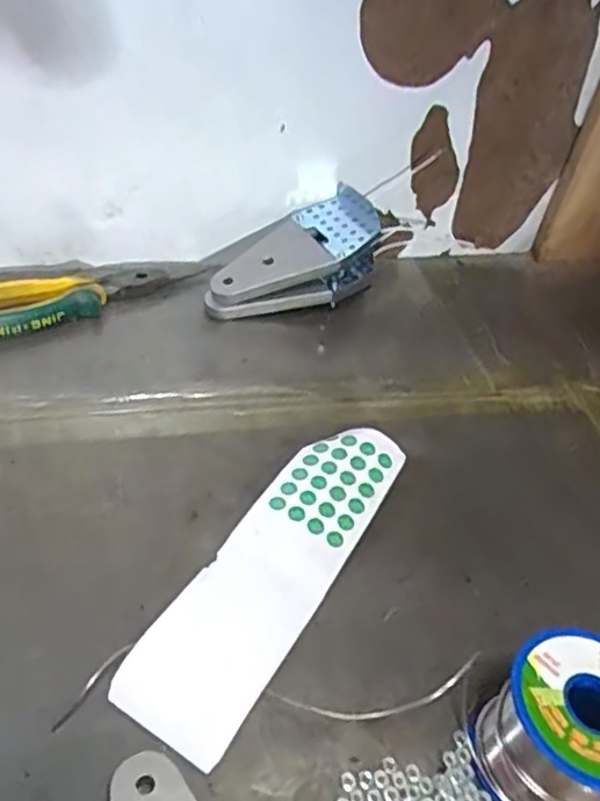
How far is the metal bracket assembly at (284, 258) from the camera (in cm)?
56.9
